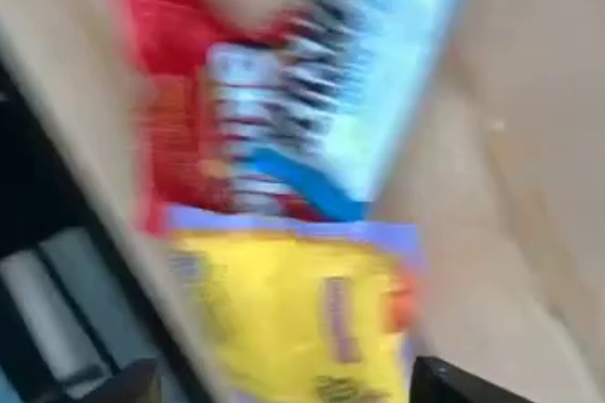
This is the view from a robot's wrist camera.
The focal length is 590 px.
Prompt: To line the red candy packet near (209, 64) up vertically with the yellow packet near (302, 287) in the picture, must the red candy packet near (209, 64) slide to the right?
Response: yes

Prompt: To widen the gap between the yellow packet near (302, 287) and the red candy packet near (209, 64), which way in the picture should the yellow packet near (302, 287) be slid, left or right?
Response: right

